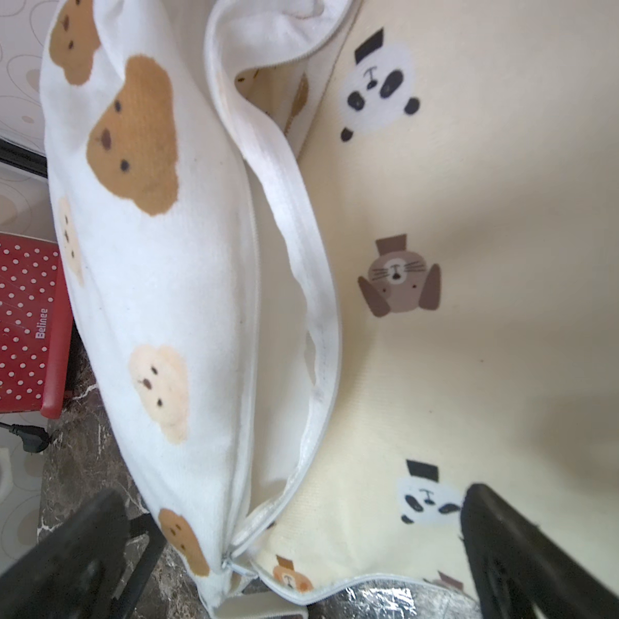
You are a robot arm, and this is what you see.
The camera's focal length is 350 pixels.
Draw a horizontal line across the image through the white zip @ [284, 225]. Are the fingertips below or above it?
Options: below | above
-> below
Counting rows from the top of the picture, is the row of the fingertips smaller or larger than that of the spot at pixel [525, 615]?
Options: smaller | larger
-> smaller
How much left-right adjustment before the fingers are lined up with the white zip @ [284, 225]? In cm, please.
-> 0.3cm left
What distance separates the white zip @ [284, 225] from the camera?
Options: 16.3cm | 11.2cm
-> 11.2cm
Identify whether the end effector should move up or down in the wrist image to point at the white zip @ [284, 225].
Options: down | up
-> up
